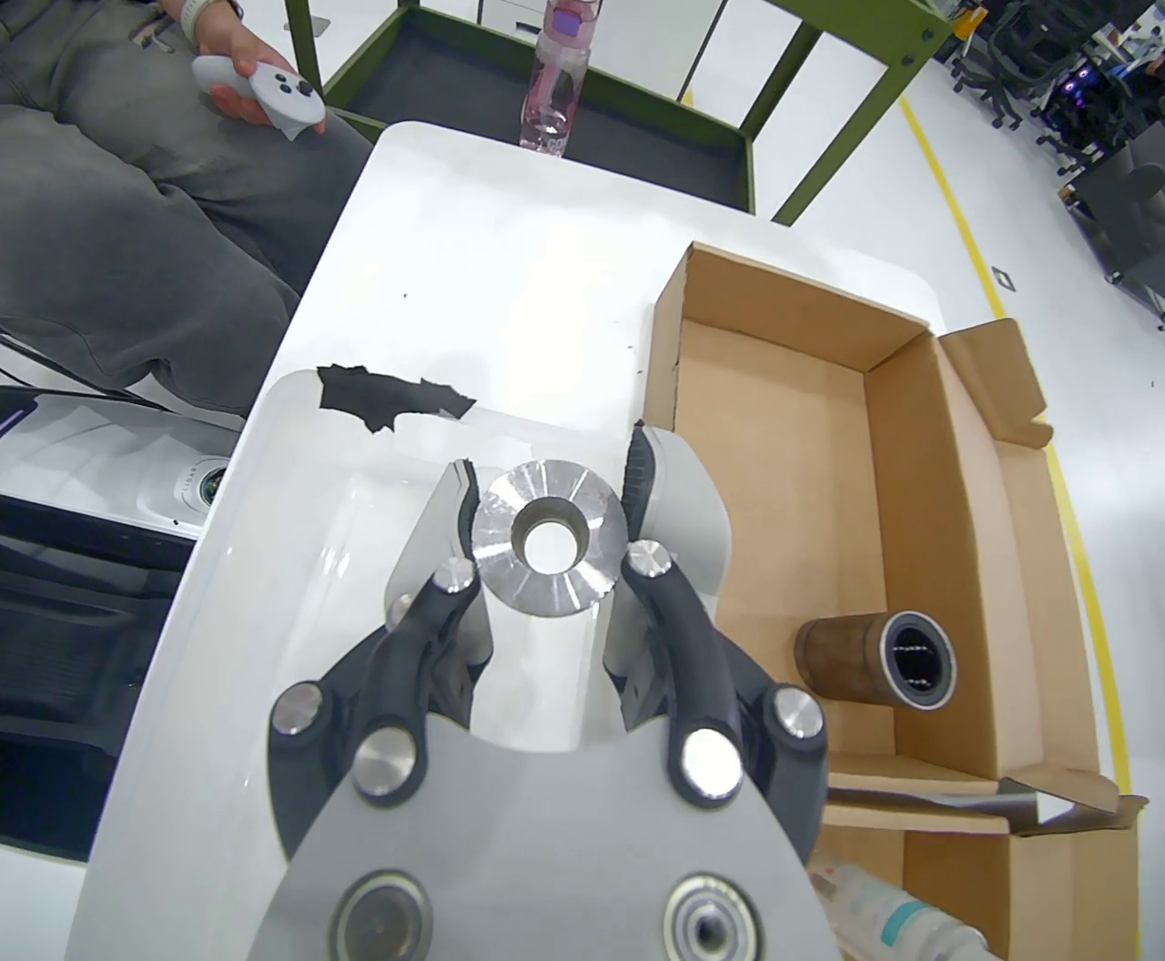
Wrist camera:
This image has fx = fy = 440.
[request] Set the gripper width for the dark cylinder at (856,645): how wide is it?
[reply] About 4.8 cm.
